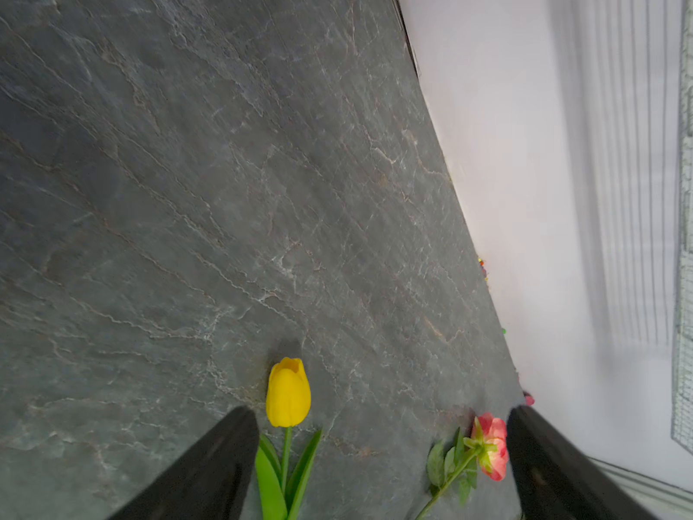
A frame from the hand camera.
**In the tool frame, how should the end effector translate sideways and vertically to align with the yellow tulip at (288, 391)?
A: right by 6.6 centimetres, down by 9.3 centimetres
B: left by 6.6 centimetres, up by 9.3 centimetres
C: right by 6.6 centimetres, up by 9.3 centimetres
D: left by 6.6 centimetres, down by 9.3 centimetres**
D: left by 6.6 centimetres, down by 9.3 centimetres

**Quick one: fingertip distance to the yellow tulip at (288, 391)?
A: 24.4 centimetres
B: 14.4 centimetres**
B: 14.4 centimetres

